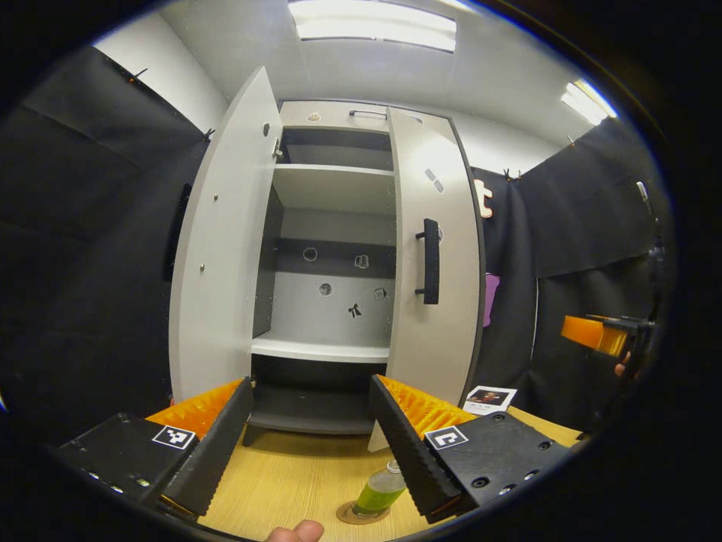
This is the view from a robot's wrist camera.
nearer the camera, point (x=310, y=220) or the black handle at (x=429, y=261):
black handle at (x=429, y=261)
